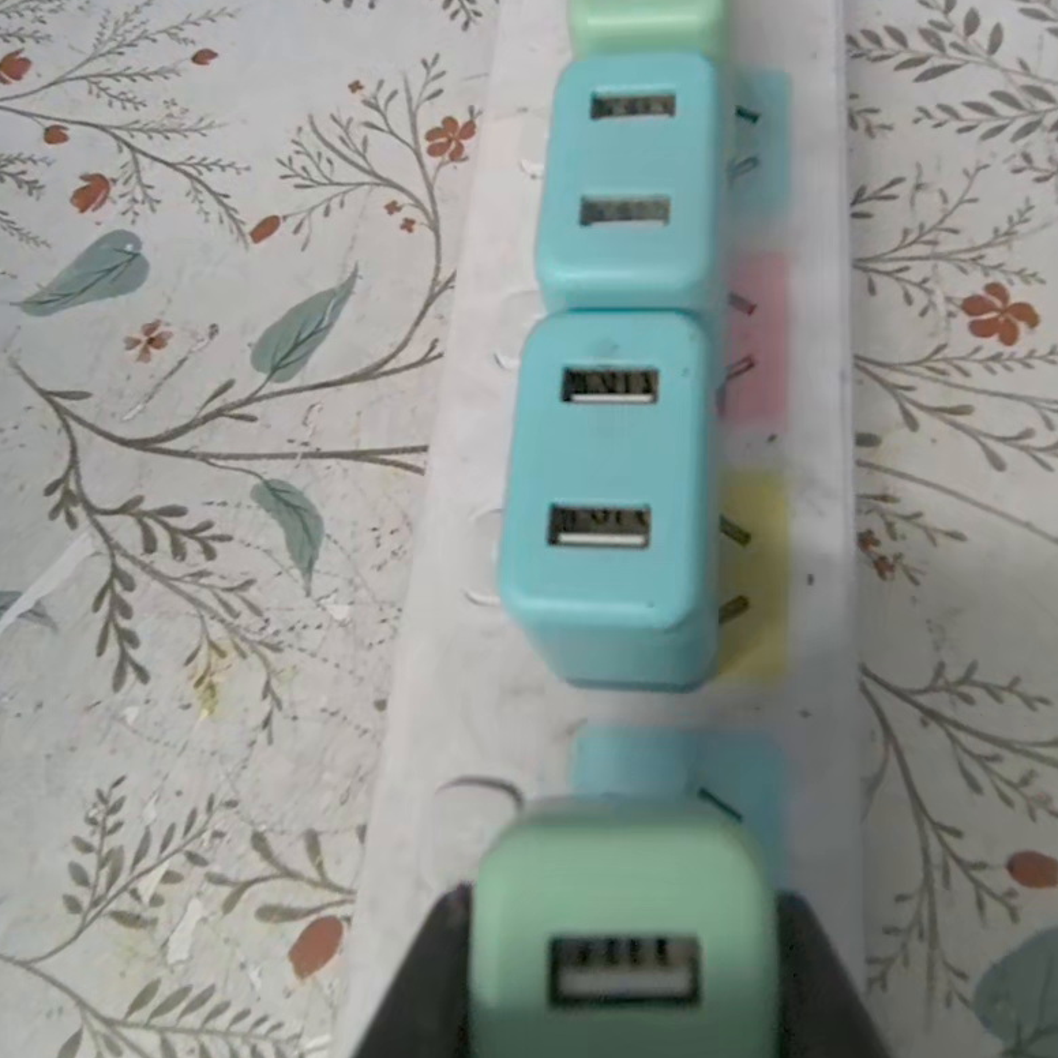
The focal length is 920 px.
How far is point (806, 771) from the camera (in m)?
0.142
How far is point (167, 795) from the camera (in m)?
0.182
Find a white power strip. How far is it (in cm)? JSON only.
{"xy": [460, 644], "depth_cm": 15.6}
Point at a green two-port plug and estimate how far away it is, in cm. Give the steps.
Location: (623, 1019)
Edges: (468, 1029), (780, 1029)
Apparent size = 780 − 468 = 312 px
Actual size ≈ 2.5 cm
Distance from the camera = focal length × actual size / apparent size = 920 × 2.5 / 312 = 7.4 cm
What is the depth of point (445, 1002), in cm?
7.7
